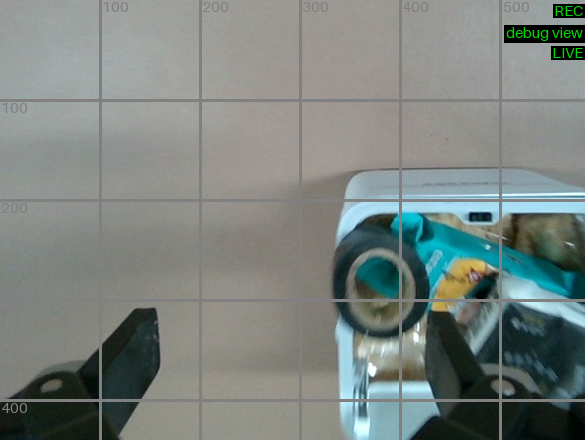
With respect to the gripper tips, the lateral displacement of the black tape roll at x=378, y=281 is 1.6 inches right.
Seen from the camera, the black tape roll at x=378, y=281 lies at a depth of 9.2 inches.
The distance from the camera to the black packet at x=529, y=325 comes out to 8.7 inches.
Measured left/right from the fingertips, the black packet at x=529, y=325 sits 4.4 inches right.
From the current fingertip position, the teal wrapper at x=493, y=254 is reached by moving 4.0 inches right, 0.4 inches up and 3.0 inches forward.
